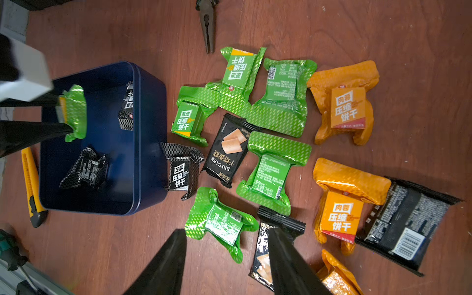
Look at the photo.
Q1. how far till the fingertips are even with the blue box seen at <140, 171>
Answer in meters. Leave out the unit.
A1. 0.105

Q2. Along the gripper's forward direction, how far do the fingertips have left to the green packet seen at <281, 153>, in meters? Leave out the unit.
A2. 0.107

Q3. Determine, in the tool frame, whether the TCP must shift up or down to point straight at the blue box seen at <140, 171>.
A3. down

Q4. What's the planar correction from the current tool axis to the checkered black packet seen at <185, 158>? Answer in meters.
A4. left 0.061, down 0.025

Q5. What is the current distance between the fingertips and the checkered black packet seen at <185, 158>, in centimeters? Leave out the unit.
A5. 14.5

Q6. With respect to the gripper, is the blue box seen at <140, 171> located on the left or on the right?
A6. left

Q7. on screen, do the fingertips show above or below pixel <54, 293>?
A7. above

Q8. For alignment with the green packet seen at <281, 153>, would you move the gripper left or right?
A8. right

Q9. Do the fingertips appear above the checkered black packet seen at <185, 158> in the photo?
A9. no

